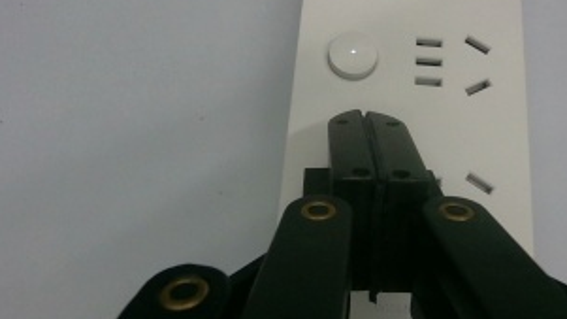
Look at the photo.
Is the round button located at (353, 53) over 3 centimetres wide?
no

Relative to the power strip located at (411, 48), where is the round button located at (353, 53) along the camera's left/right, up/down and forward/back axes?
1.8 centimetres to the left, 0.2 centimetres down and 0.2 centimetres back

